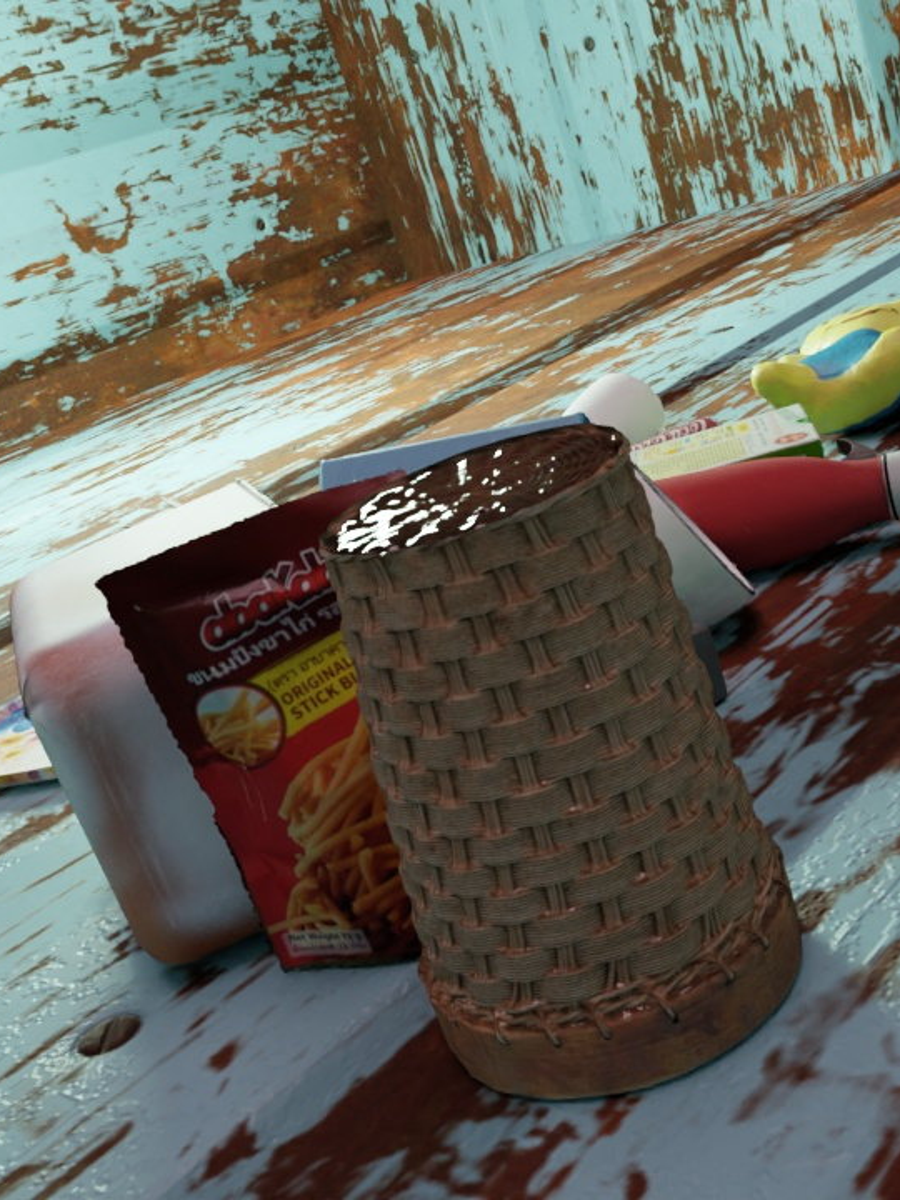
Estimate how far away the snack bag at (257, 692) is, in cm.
67.0
